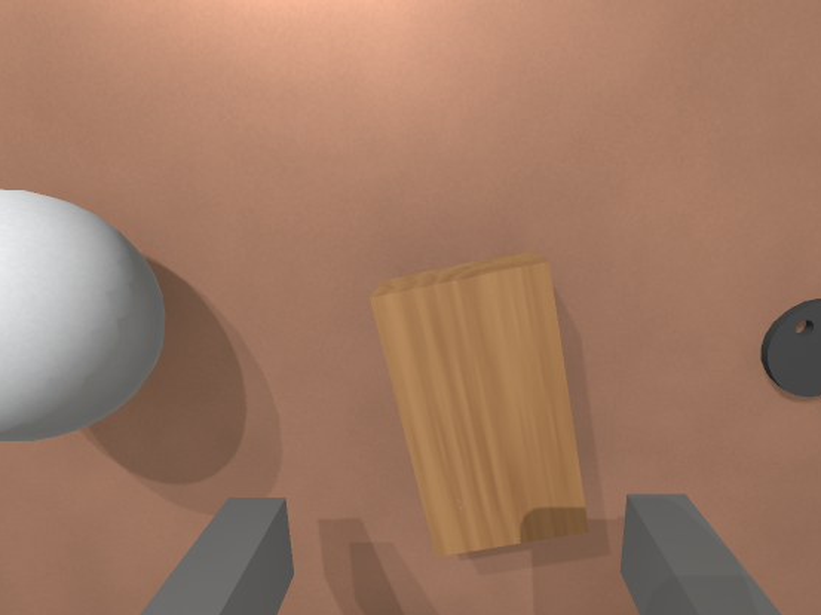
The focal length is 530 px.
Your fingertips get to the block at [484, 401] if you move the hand 0.6 centimeters to the right, 2.5 centimeters up and 0.8 centimeters forward.
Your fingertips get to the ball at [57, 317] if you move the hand 6.6 centimeters to the left, 4.7 centimeters up and 1.1 centimeters back.
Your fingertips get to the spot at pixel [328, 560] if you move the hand 3.5 centimeters to the left, 3.1 centimeters down and 3.0 centimeters forward.
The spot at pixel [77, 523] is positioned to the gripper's left.
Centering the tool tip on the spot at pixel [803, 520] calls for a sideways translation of 9.3 centimeters to the right.
